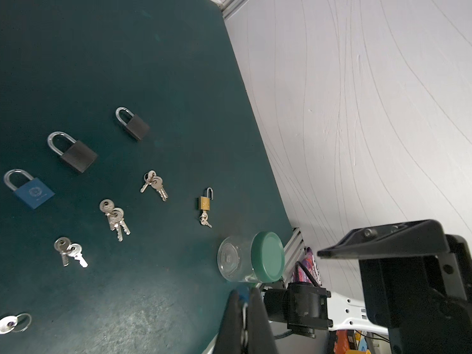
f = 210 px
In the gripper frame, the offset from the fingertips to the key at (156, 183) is 13.4 centimetres left, 7.1 centimetres down and 25.5 centimetres forward.
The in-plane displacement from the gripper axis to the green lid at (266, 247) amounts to 4.9 centimetres right and 17.4 centimetres down.
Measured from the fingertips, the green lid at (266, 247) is 28.7 centimetres away.
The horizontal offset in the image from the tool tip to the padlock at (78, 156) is 20.1 centimetres left.
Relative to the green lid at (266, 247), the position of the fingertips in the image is lower.
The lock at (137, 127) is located 32.6 centimetres from the end effector's fingertips.
